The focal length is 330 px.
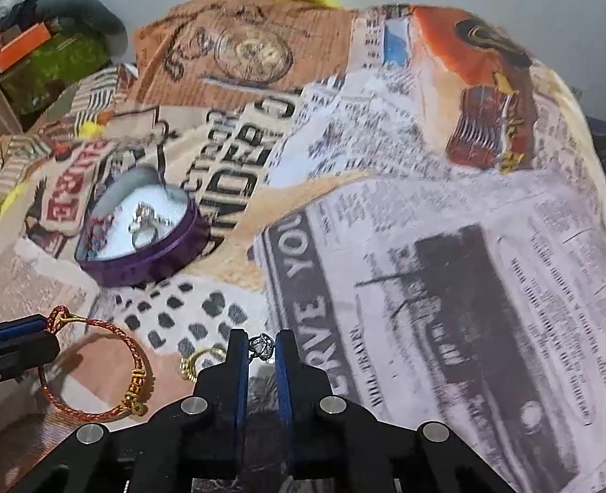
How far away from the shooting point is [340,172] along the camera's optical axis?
0.758 ft

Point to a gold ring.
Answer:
(199, 361)

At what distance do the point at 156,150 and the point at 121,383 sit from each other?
248 millimetres

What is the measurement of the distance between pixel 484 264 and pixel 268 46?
49.1cm

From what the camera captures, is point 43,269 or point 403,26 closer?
point 43,269

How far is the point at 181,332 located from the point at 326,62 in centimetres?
50.2

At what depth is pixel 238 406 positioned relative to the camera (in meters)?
0.076

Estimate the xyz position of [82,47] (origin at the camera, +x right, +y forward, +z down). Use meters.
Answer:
(-1.017, 1.134, -0.993)

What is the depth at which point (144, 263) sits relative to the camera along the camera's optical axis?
0.676 ft

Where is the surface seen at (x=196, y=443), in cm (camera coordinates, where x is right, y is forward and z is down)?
(-2.3, 6.3, 4.5)

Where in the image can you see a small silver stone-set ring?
(264,346)

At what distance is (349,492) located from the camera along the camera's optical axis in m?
0.050

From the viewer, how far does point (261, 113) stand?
31.5 cm

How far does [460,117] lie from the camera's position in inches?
13.09

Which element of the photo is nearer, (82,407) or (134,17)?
(82,407)

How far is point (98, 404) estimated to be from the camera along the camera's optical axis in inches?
5.03

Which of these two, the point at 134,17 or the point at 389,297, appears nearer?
the point at 389,297

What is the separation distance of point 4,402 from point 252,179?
0.815ft

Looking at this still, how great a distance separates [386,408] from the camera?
0.134 meters
